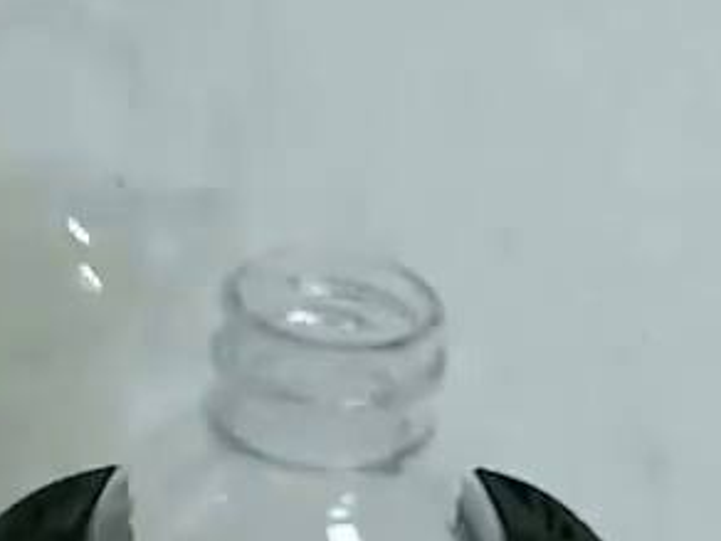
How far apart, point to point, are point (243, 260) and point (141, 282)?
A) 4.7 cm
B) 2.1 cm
B) 2.1 cm
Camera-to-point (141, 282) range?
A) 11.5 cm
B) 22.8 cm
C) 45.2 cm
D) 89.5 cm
B) 22.8 cm
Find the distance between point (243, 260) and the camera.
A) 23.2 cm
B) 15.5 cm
A) 23.2 cm
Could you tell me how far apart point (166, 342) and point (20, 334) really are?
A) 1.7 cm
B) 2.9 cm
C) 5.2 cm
B) 2.9 cm
